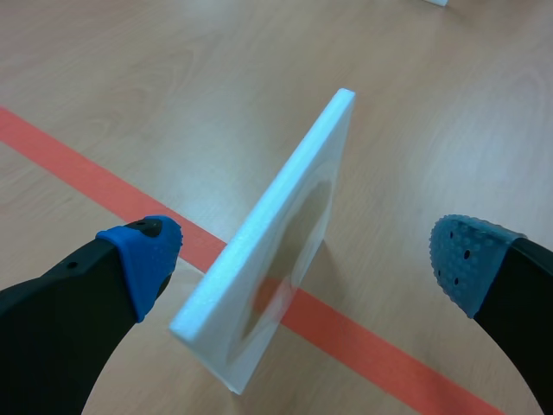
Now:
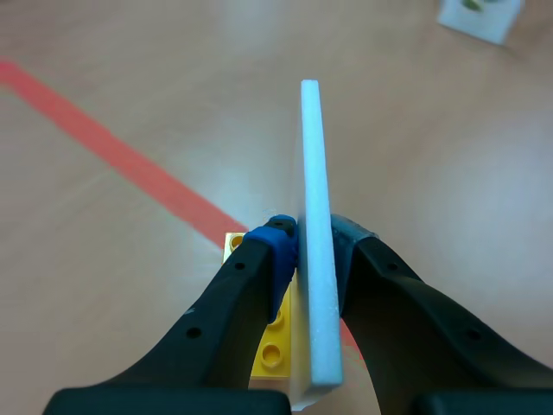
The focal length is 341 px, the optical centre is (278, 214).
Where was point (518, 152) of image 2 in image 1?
[447, 106]
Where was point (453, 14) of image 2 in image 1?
out of view
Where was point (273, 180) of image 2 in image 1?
[187, 158]
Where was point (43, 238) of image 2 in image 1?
out of view
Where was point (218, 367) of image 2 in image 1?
on the gripper
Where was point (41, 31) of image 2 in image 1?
out of view
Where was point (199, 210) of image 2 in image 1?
[104, 199]
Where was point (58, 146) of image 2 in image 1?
out of view
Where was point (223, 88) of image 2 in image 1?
[131, 62]
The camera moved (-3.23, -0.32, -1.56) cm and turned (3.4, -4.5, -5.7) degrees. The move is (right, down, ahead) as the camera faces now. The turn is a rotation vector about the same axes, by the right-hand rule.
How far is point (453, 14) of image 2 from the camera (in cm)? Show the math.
Match in image 1: out of view, so can't triangulate
Estimated depth ≈ 32.4 cm
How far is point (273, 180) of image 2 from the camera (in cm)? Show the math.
Match in image 1: (187, 158)
Lens distortion: small
With the camera's turn undone = (187, 158) rotated by (-3.4, 4.5, 5.7) degrees = (221, 172)
Disparity in x = 221 - 273 = -52 px
Pixels from centre = 221 - 278 = -57 px
Depth = (focal length × move right - pixels from centre × move ahead) / disparity = (341 × (-3.23) - (-57) × (-1.56)) / (-52) = (-1101.43 - 88.92) / (-52) = -1190.35 / (-52) = 22.9 cm
